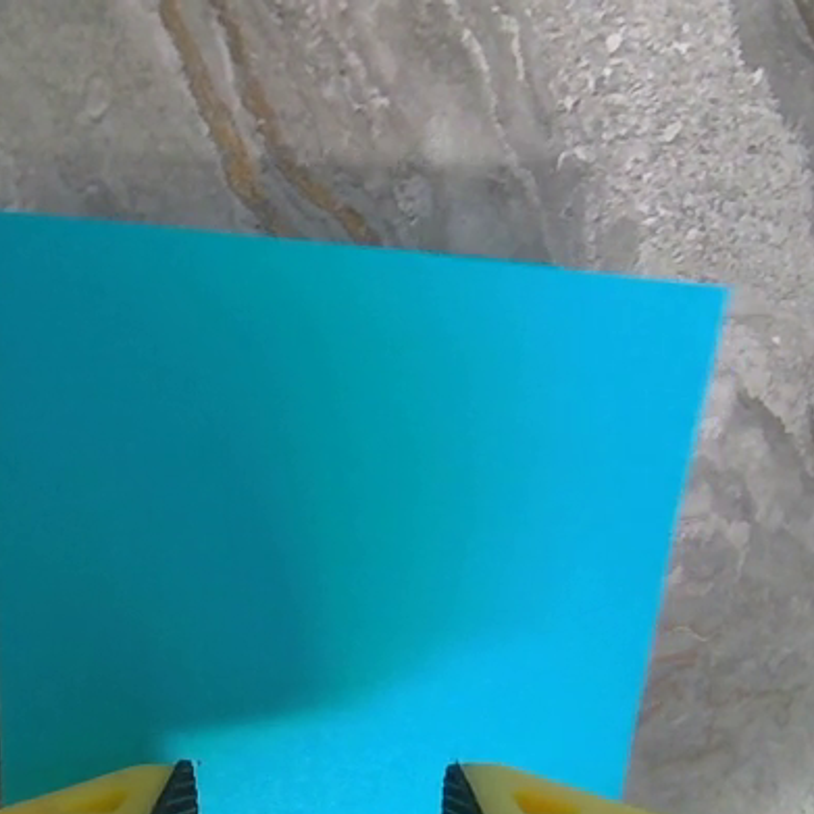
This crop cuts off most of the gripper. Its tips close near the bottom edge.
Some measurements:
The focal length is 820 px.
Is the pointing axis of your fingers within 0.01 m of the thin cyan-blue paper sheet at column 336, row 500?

no

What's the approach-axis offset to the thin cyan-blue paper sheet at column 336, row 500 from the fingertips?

2.0 cm

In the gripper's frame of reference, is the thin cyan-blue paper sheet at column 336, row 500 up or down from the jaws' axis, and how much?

up 2.9 cm

